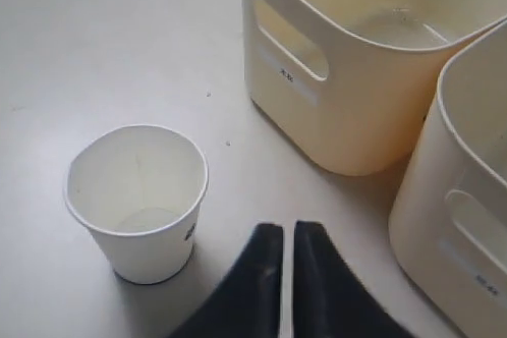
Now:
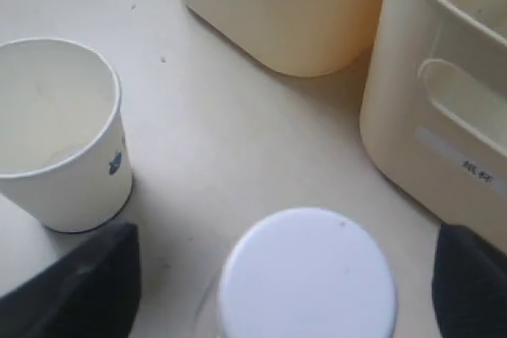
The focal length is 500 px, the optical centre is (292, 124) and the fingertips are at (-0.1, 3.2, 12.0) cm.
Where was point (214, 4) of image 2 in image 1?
[278, 105]
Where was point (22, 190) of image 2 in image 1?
[121, 246]
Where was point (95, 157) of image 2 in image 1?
[181, 226]
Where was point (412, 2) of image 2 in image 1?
[445, 145]
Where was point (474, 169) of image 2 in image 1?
[484, 283]
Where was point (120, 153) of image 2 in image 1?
[194, 223]
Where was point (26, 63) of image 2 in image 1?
[135, 143]
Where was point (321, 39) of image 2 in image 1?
[365, 148]
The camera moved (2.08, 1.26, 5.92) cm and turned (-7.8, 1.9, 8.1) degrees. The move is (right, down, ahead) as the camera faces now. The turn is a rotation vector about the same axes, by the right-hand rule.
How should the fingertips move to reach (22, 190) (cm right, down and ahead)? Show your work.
In image 1: (121, 246)
Lens distortion: small
With the camera's turn undone = (121, 246) rotated by (7.8, -1.9, -8.1) degrees = (121, 200)
Disparity in x = 121 - 22 = 99 px
Pixels from centre = 121 - 292 = -171 px
Depth = (focal length * move right - pixels from centre * move ahead) / disparity = (500 * 2.08 - (-171) * 5.92) / 99 = (1040 - (-1012.32)) / 99 = 2052.32 / 99 = 20.7 cm
Right of the camera ~ -11.0 cm
Down from the camera ~ 2.7 cm
From the fingertips = (right, down, depth) - fingertips = (-11.0, 2.7, 20.7) - (-0.1, 3.2, 12.0) = (-10.9, -0.5, 8.7) cm
Between the fingers? no
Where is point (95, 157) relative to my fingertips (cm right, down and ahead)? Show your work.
In image 1: (181, 226)
Lens distortion: small
With the camera's turn undone = (181, 226) rotated by (7.8, -1.9, -8.1) degrees = (177, 173)
Disparity in x = 177 - 95 = 82 px
Pixels from centre = 177 - 292 = -115 px
Depth = (focal length * move right - pixels from centre * move ahead) / disparity = (500 * 2.08 - (-115) * 5.92) / 82 = (1040 - (-680.8)) / 82 = 1720.8 / 82 = 21.0 cm
Right of the camera = (x - centre x) * depth / focal length = (95 - 292) * 21.0 / 500 = -8.3 cm
Down from the camera = (y - centre y) * depth / focal length = (157 - 124) * 21.0 / 500 = 1.4 cm
From the fingertips = (right, down, depth) - fingertips = (-8.3, 1.4, 21.0) - (-0.1, 3.2, 12.0) = (-8.2, -1.8, 9.0) cm
Between the fingers? no
